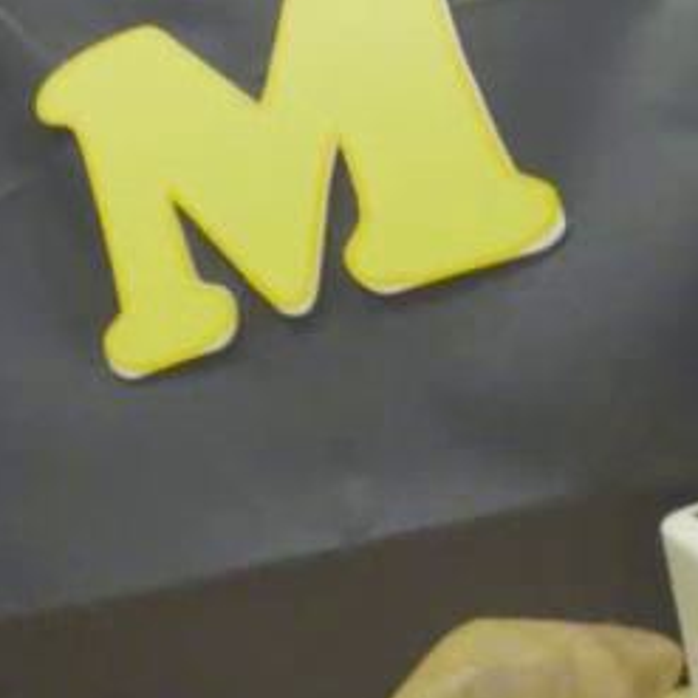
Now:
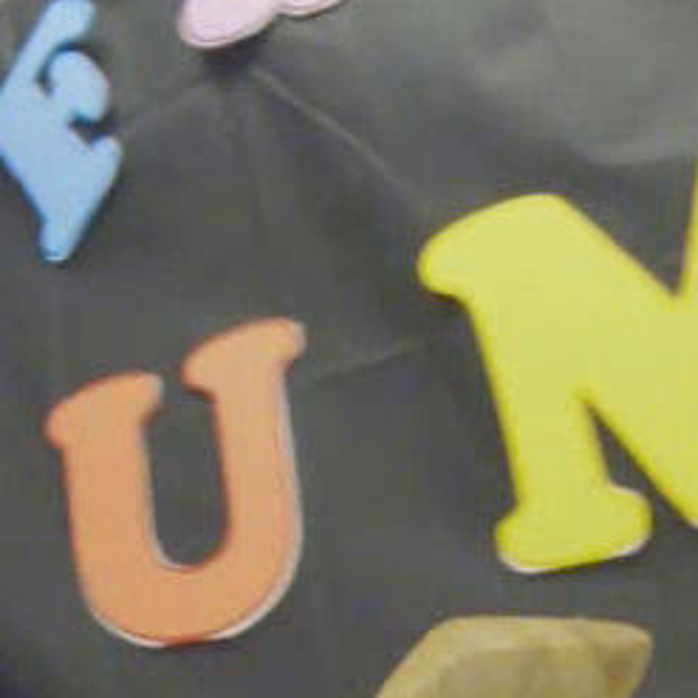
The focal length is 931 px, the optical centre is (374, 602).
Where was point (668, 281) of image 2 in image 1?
[251, 88]
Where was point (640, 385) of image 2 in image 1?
[224, 185]
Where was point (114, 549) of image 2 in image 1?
out of view
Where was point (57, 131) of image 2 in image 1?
out of view
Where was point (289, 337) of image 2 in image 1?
out of view
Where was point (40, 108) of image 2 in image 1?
out of view
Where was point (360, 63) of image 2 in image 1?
out of view
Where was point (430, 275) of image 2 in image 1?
[45, 110]
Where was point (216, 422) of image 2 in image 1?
out of view
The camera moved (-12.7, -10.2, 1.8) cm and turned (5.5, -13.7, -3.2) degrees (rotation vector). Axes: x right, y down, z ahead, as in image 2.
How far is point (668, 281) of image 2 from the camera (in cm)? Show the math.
In image 1: (251, 88)
Lens distortion: too large to triangulate
Estimated depth ≈ 58.3 cm
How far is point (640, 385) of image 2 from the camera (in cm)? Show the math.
In image 1: (224, 185)
Lens distortion: too large to triangulate
Estimated depth ≈ 60.4 cm
